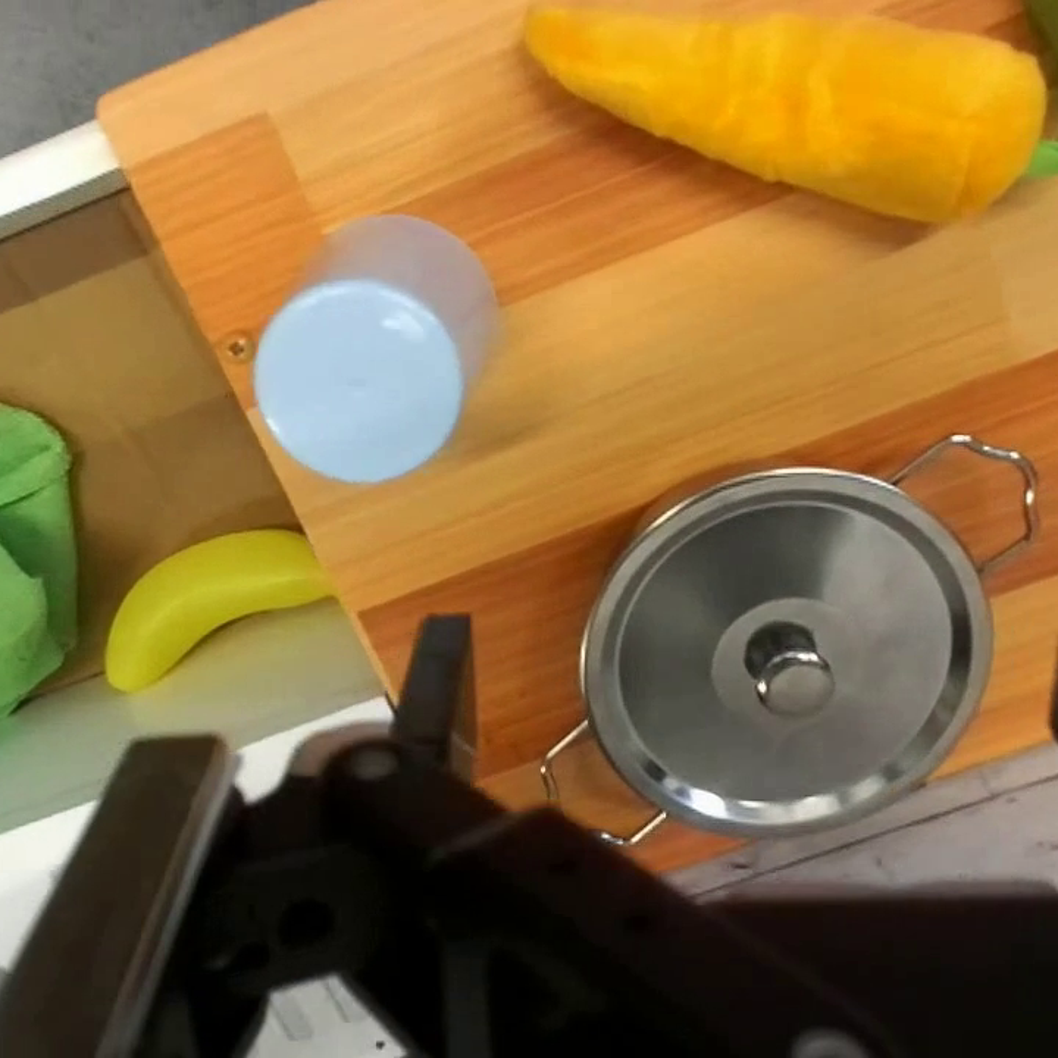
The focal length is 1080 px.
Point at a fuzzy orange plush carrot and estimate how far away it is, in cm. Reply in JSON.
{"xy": [877, 112], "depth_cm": 22.0}
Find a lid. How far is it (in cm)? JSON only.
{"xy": [786, 648], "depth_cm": 28.2}
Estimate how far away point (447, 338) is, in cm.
20.1
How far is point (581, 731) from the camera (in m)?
0.305
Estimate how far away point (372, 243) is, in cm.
22.7
